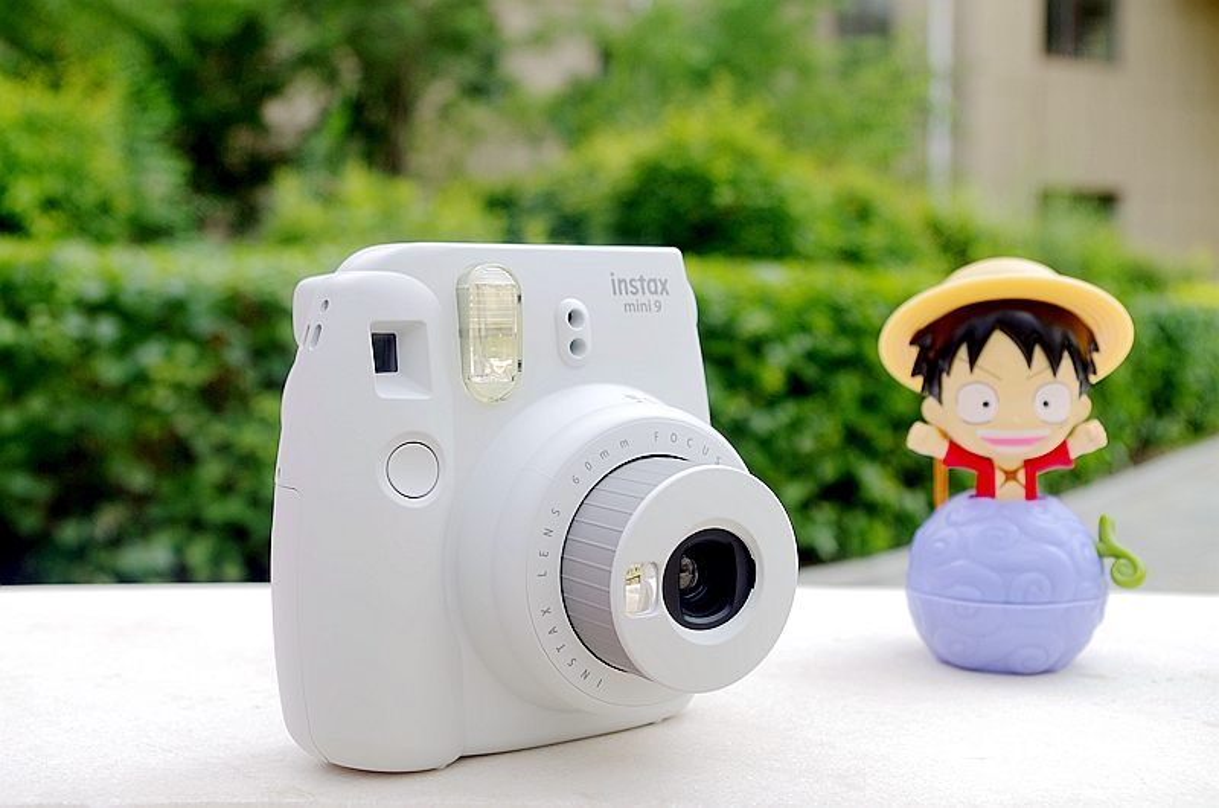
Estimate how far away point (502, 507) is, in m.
0.285
